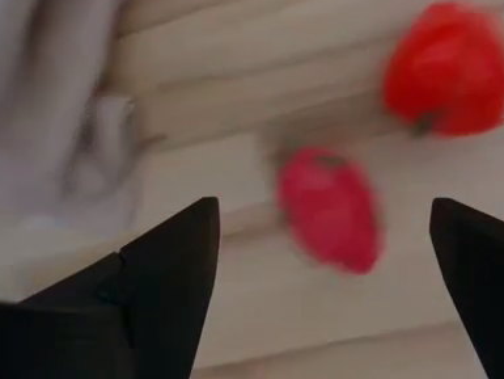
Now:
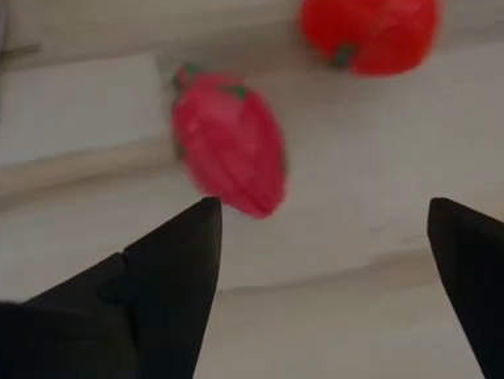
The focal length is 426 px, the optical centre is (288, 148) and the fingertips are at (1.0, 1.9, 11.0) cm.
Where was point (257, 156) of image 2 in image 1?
[351, 217]
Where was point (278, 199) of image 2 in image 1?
[374, 256]
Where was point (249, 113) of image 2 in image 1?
[342, 178]
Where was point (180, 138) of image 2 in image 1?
[284, 203]
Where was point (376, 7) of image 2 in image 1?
[450, 78]
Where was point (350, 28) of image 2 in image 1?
[429, 99]
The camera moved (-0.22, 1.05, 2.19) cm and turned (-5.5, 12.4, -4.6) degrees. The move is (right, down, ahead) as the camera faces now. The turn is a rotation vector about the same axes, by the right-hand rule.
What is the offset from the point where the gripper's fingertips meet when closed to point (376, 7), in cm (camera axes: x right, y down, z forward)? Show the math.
Match in image 1: (450, 78)
Lens distortion: small
With the camera's turn undone = (450, 78) rotated by (5.5, -12.4, 4.6) degrees = (359, 50)
Disparity in y = 50 − 7 = 43 px
Pixels from centre = 50 − 148 = -98 px
Depth = (focal length × move down − pixels from centre × move ahead) ÷ disparity = (426 × 1.05 − (-98) × 2.19) ÷ 43 = (447.3 − (-214.62)) ÷ 43 = 661.92 ÷ 43 = 15.4 cm
Right of the camera = (x − centre x) × depth ÷ focal length = (376 − 288) × 15.4 ÷ 426 = 3.2 cm
Down from the camera = (y − centre y) × depth ÷ focal length = (7 − 148) × 15.4 ÷ 426 = -5.1 cm
From the fingertips = (right, down, depth) − fingertips = (3.2, -5.1, 15.4) − (1.0, 1.9, 11.0) = (2.2, -7.0, 4.4) cm
Between the fingers? no
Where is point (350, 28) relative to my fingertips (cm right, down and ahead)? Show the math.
Match in image 1: (429, 99)
Lens distortion: small
With the camera's turn undone = (429, 99) rotated by (5.5, -12.4, 4.6) degrees = (338, 68)
Disparity in y = 68 − 28 = 40 px
Pixels from centre = 68 − 148 = -80 px
Depth = (focal length × move down − pixels from centre × move ahead) ÷ disparity = (426 × 1.05 − (-80) × 2.19) ÷ 40 = (447.3 − (-175.2)) ÷ 40 = 622.5 ÷ 40 = 15.6 cm
Right of the camera = (x − centre x) × depth ÷ focal length = (350 − 288) × 15.6 ÷ 426 = 2.3 cm
Down from the camera = (y − centre y) × depth ÷ focal length = (28 − 148) × 15.6 ÷ 426 = -4.4 cm
From the fingertips = (right, down, depth) − fingertips = (2.3, -4.4, 15.6) − (1.0, 1.9, 11.0) = (1.3, -6.3, 4.6) cm
Between the fingers? no
